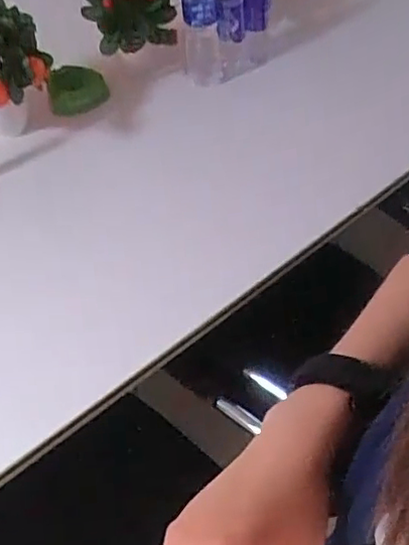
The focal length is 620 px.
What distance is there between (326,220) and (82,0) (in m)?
0.810

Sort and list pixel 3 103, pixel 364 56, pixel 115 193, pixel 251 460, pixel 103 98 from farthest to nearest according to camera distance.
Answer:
pixel 364 56
pixel 115 193
pixel 103 98
pixel 3 103
pixel 251 460

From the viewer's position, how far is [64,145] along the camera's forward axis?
1.198 metres

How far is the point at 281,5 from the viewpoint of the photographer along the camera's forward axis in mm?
1320

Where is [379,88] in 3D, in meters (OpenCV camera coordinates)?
(0.440, -0.450, 1.583)

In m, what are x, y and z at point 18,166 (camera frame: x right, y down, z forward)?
(-0.325, -0.178, 1.192)

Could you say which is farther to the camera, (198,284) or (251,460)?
(198,284)

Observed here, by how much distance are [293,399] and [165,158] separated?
1050 millimetres

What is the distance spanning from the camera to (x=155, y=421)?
1.079 metres

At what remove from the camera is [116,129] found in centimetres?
124.4

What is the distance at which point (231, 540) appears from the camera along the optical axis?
0.839ft

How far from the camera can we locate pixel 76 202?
1329 mm

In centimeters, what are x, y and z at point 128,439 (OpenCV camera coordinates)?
(-13.3, 29.7, 107.5)

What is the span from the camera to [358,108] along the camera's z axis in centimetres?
156.2

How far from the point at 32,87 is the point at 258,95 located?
45.3cm

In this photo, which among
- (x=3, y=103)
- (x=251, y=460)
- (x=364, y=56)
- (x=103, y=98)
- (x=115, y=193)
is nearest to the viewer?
(x=251, y=460)

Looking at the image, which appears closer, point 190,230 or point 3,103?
point 3,103

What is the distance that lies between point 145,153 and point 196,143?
111mm

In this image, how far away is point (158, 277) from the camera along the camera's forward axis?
157.9 centimetres

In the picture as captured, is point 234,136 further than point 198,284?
No

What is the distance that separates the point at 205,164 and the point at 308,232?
1.406 feet

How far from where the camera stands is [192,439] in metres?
1.082

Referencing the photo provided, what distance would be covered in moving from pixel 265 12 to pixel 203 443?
0.823 metres
